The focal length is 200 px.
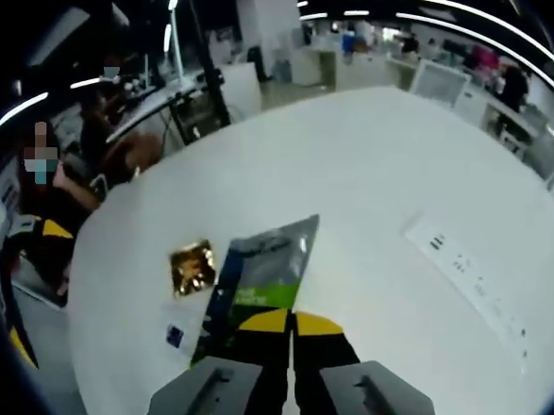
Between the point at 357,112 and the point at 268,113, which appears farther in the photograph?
the point at 268,113

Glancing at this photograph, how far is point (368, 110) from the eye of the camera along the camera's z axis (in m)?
0.44

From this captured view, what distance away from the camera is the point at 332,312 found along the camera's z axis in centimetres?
16.0

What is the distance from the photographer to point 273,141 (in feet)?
1.25

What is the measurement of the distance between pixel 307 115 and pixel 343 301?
42.0cm

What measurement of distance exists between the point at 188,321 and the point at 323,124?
428 millimetres

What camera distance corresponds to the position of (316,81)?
9.648 ft

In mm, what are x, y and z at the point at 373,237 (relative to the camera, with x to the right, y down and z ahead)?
(108, 33, 205)

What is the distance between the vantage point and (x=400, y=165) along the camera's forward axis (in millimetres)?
280

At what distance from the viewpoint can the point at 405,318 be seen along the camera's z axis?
13.8cm

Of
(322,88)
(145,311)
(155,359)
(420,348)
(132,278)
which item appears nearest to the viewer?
(420,348)

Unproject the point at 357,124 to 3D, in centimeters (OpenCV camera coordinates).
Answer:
(17.3, -18.7, 39.0)

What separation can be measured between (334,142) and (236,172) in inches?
7.23

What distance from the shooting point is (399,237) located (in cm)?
19.8

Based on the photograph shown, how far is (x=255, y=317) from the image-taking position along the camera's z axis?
94 mm

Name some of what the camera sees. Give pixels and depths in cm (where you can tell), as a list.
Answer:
- pack [261, 270]: 17.1 cm
- white power strip [462, 266]
- gold sachet [192, 266]: 21.8 cm

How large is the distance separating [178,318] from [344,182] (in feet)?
0.90

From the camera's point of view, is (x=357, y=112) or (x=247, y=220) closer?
(x=247, y=220)
